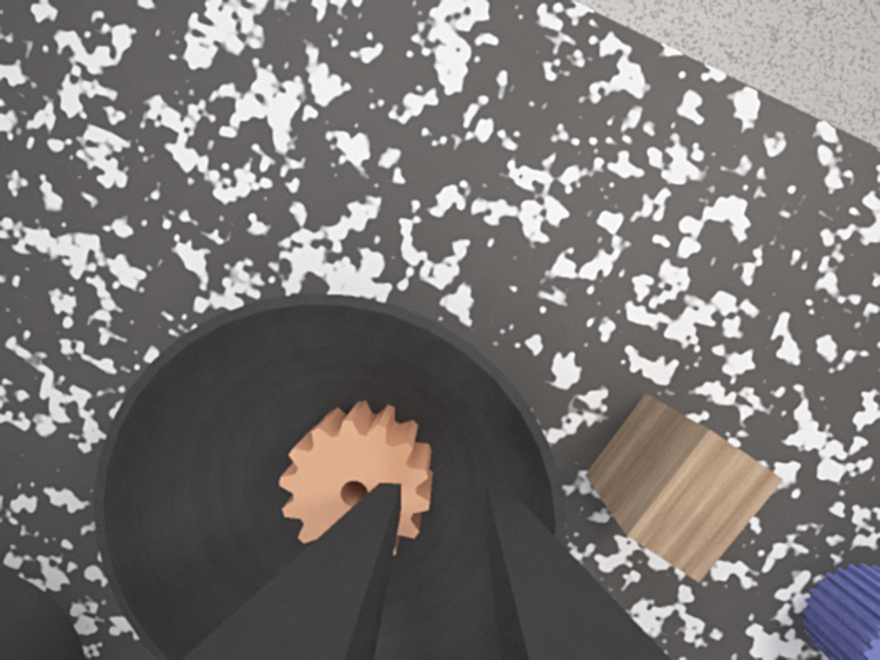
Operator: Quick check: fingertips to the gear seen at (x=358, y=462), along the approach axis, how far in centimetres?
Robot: 0.6 cm.
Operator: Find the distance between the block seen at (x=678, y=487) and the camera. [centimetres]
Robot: 11.0 cm.
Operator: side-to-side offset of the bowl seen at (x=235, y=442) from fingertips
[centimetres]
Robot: 7.3 cm to the left.
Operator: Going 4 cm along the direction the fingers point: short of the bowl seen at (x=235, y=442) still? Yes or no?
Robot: No.
